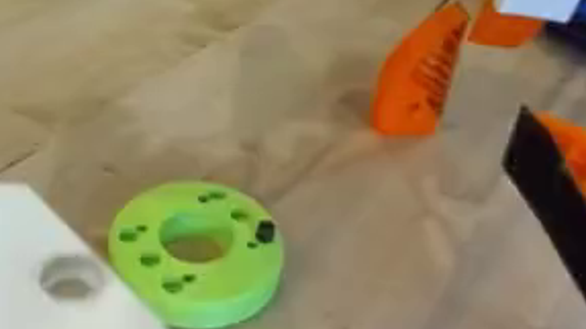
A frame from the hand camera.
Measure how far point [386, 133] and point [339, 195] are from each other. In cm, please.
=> 7 cm
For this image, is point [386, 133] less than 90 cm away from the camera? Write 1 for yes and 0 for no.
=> 1
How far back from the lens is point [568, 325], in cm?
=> 40 cm
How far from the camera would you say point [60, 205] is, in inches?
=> 16 in
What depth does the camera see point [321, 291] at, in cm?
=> 39 cm
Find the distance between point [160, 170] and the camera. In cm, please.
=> 44 cm
